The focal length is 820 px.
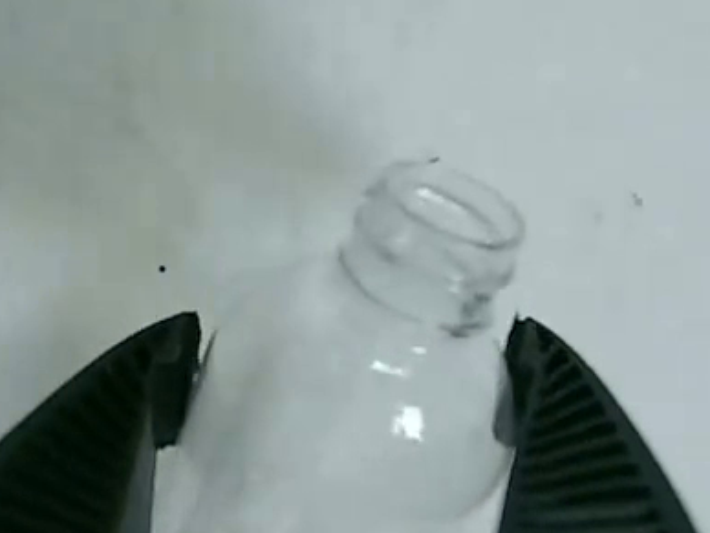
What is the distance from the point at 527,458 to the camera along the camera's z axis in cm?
10.4

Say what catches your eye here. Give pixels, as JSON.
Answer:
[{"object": "uncapped clear plastic bottle", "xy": [328, 477]}]

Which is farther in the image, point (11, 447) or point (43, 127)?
point (43, 127)

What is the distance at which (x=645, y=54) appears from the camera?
159 millimetres

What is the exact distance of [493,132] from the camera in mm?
158

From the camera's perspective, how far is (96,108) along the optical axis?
14.3 centimetres

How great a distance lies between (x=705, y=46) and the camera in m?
0.161

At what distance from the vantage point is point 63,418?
105mm

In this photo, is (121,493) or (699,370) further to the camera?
(699,370)

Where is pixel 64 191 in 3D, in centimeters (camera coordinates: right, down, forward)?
(-5.3, -1.4, 14.6)

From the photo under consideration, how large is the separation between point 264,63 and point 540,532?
9.2 cm

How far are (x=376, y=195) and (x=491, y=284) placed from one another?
28 mm

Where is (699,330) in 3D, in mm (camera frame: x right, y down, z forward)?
(72, 13, 180)

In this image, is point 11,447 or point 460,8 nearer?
point 11,447

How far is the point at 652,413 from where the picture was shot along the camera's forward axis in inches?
7.24

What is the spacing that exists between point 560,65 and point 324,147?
4.6 centimetres

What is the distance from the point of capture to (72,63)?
0.459ft

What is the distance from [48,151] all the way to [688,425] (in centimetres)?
14.5
